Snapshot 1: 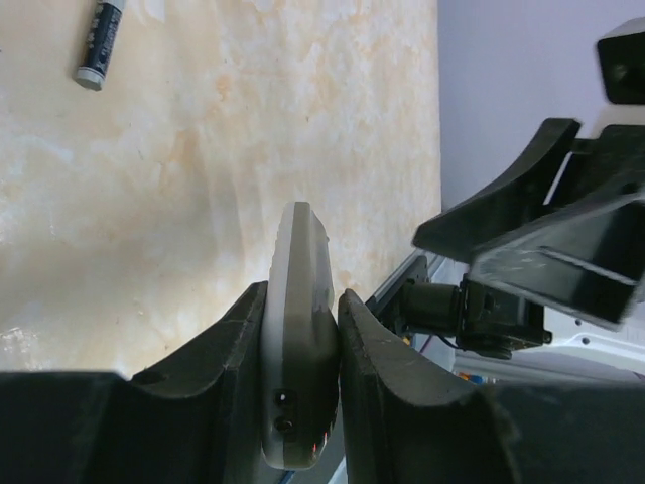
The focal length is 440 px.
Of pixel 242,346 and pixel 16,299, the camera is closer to pixel 242,346.
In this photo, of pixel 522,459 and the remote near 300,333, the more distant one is the remote near 300,333.
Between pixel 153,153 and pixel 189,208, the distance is 1.4 in.
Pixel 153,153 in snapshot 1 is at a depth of 8.0 in.
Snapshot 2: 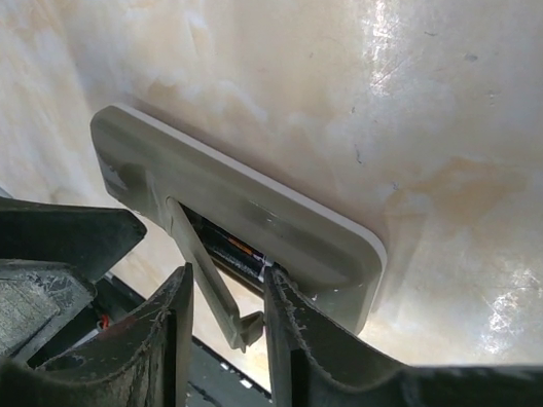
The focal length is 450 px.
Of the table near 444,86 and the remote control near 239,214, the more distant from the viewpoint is the remote control.
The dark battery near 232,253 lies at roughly 6.1 in from the camera.
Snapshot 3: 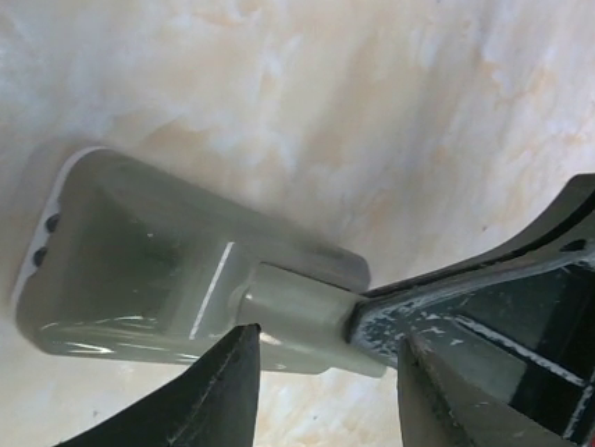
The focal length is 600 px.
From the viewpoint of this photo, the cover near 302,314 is 7.1 in away.
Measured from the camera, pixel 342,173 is 9.0 in away.
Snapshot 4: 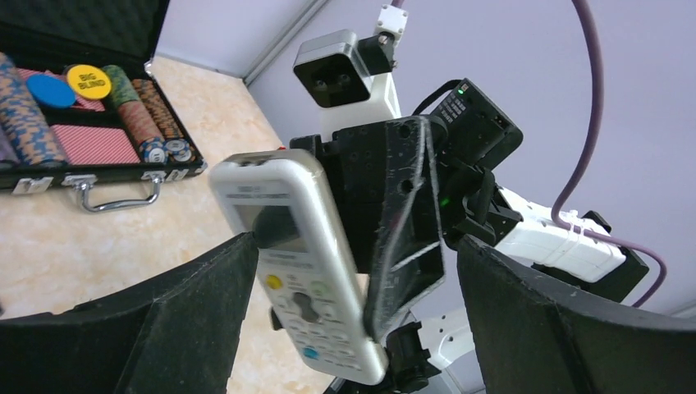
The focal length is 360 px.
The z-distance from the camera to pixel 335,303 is 5.9 in.
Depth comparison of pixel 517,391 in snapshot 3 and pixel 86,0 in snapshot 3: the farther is pixel 517,391 in snapshot 3.
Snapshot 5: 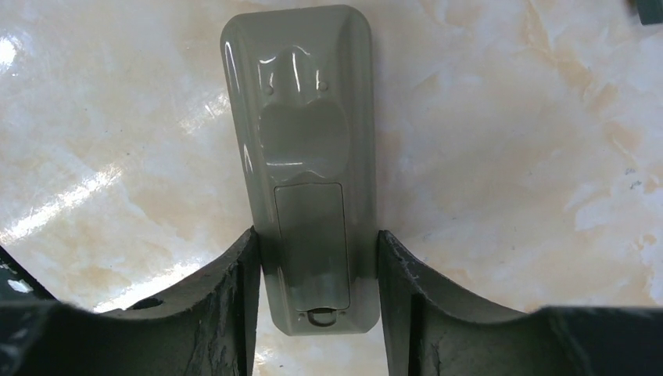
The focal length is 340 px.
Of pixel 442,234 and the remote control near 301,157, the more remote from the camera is pixel 442,234.
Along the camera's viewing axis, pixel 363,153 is 4.7 in out.
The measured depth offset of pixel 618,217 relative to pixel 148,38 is 1.0 in.
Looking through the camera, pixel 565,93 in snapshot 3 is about 15.6 in away.
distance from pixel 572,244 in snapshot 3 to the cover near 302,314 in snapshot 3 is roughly 3.7 in
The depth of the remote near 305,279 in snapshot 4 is 5.8 in.
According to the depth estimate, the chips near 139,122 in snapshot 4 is 20.2 in from the camera.
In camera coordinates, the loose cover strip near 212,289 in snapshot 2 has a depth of 6.0 in.
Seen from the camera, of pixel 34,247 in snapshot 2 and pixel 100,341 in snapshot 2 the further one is pixel 34,247 in snapshot 2.
